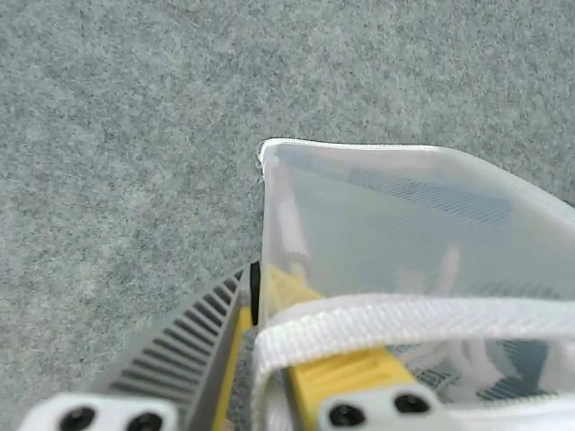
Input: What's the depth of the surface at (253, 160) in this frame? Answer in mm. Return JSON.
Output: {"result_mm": 269}
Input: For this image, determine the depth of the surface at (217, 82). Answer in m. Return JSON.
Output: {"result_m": 0.27}
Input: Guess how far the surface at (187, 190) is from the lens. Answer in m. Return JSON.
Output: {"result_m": 0.26}
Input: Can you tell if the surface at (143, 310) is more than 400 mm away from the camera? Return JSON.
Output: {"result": false}
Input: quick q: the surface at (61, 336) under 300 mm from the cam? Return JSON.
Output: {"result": true}
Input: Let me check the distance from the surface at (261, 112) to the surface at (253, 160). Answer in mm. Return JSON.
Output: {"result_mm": 33}
